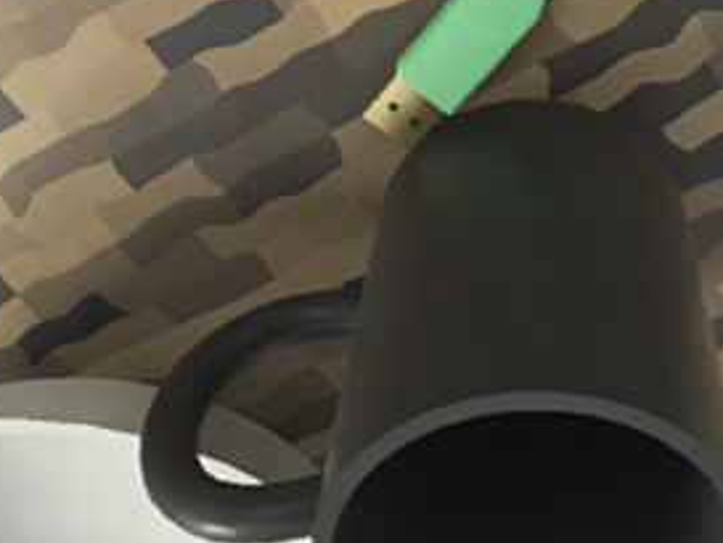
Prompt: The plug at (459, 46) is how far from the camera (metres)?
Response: 0.228 metres.

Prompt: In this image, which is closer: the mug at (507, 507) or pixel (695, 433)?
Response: Pixel (695, 433).

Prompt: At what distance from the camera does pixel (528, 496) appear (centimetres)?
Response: 23.4 centimetres.

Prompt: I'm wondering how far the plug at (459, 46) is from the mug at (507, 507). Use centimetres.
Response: 8.9 centimetres.

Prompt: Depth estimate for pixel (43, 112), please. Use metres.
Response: 0.255 metres.

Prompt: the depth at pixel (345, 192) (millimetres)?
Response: 257 millimetres.

